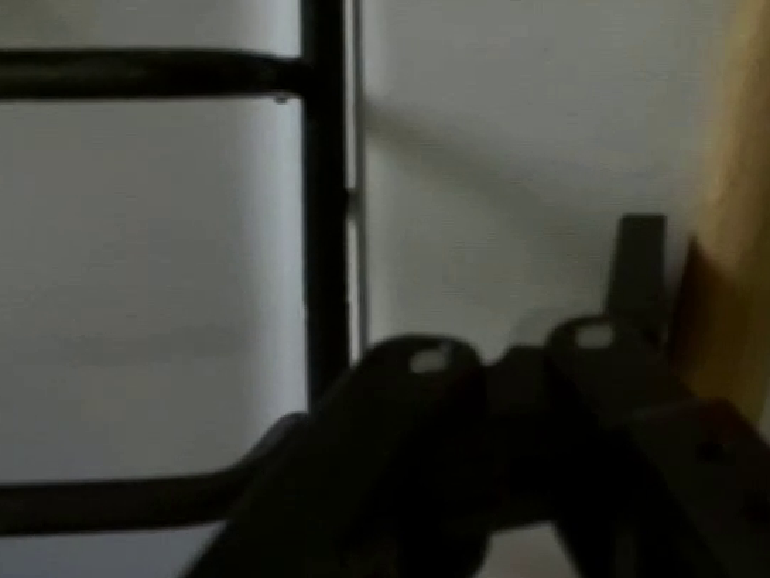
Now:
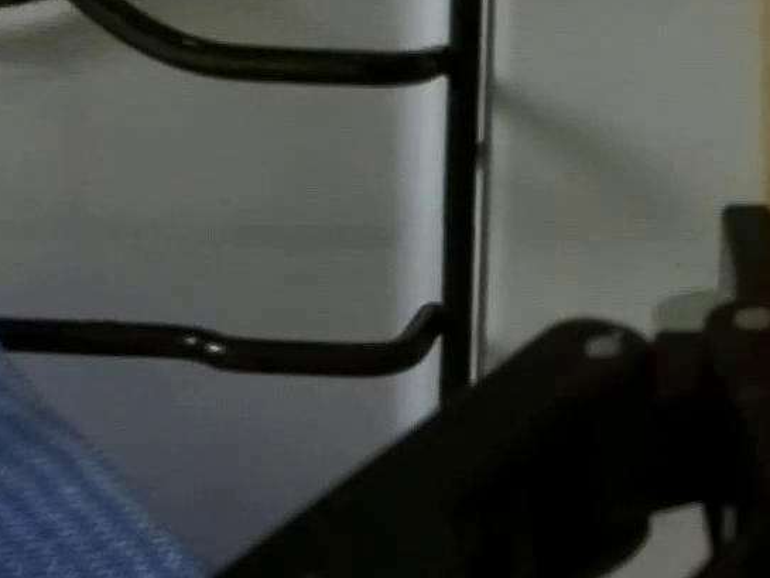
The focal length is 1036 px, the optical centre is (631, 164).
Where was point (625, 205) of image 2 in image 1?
[551, 258]
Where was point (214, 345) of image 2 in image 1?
out of view
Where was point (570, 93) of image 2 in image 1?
[467, 111]
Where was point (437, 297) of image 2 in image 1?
[300, 403]
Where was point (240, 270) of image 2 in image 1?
[36, 390]
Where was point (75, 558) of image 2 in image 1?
out of view
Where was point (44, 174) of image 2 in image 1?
out of view
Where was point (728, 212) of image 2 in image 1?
moved
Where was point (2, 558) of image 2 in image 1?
out of view
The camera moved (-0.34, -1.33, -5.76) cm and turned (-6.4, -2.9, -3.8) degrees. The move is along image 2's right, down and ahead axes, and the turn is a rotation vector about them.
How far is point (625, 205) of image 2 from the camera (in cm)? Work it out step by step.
Same point in image 1: (551, 258)
Lens distortion: small
With the camera's turn undone = (551, 258) rotated by (6.4, 2.9, 3.8) degrees = (602, 138)
Disparity in y = 138 - 205 = -67 px
Pixels from centre = 138 - 164 = -26 px
Depth = (focal length * move down - pixels from centre * move ahead) / disparity = (1036 * (-1.33) - (-26) * (-5.76)) / (-67) = (-1377.88 - 149.76) / (-67) = -1527.64 / (-67) = 22.8 cm
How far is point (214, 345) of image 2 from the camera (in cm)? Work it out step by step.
Same point in image 1: out of view, so can't triangulate
Depth by eye: about 20.5 cm
